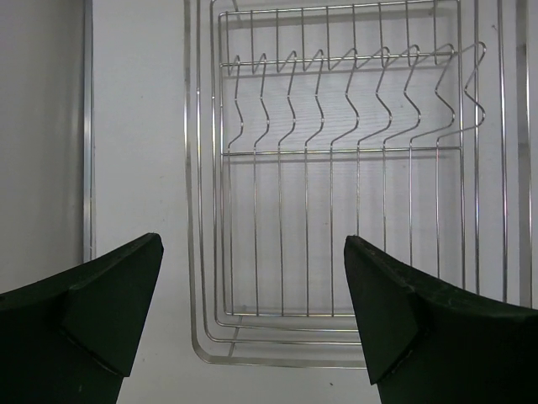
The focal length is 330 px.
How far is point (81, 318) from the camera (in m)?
0.09
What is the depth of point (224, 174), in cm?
41.9
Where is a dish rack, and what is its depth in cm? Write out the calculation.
Pixel: (342, 118)
Edge pixels: (187, 183), (531, 183)
Apparent span = 531 - 187 = 344 px
Real span ≈ 41.8 cm
Depth = focal length × real span / apparent span = 330 × 41.8 / 344 = 40.1 cm
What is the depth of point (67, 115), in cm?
44.7
